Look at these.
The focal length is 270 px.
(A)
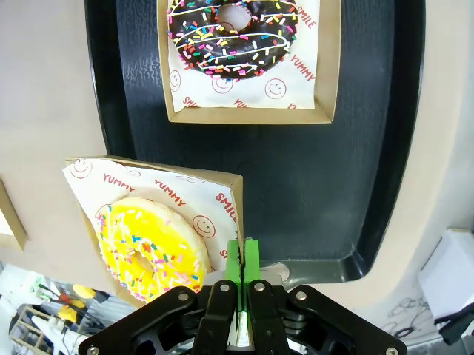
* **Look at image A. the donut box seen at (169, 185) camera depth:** 5.6 inches.
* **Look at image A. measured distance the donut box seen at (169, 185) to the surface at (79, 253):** 13.2 inches.
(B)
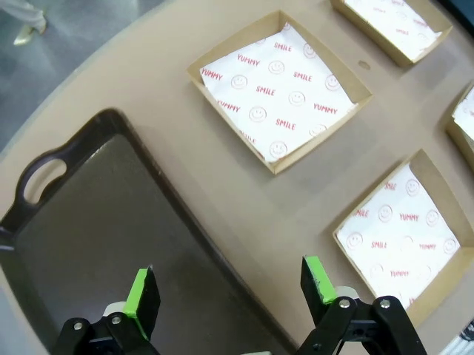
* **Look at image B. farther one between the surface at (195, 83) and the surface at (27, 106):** The surface at (27, 106).
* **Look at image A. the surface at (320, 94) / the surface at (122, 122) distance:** 7.2 inches.
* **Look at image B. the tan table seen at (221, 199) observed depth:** 10.7 inches.
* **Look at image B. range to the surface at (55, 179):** 11.4 inches.
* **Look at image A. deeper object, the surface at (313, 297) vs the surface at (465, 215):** The surface at (465, 215).
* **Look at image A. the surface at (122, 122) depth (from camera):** 9.5 inches.
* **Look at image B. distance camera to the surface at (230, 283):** 10.1 inches.
